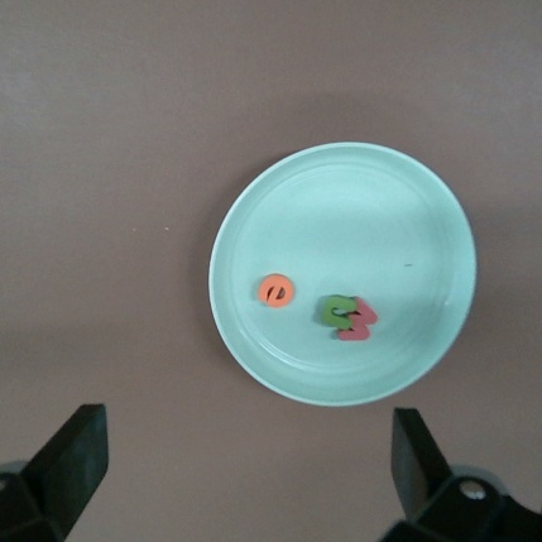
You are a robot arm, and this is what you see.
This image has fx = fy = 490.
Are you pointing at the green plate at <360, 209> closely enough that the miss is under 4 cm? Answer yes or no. No
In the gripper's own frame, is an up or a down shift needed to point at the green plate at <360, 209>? Up
